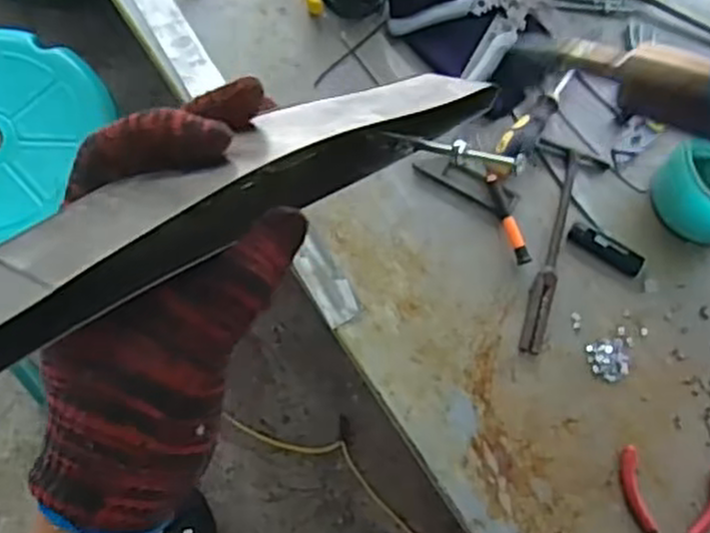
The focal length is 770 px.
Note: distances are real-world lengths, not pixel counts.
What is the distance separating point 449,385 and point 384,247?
150mm

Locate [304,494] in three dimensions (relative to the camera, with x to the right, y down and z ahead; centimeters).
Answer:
(-9.5, 42.4, 143.5)

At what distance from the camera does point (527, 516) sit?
72.8cm

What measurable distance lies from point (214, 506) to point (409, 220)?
87.6 centimetres

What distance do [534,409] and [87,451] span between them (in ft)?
1.856

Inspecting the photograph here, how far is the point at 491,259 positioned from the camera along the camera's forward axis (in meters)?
0.791

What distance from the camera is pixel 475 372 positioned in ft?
2.473

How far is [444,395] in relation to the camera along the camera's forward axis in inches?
29.42

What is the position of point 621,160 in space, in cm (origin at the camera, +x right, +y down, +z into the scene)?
(28.1, -11.2, 83.6)

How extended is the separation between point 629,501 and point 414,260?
30.2 cm

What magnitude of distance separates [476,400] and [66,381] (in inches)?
21.26

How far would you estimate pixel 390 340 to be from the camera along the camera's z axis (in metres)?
0.762

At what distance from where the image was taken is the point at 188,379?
0.857 ft

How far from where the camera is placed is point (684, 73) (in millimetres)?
238

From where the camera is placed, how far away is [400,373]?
0.750 m

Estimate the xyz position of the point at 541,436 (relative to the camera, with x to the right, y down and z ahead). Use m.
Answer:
(0.176, 0.162, 0.747)

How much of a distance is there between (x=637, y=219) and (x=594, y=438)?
0.233m

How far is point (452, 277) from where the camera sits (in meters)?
0.783
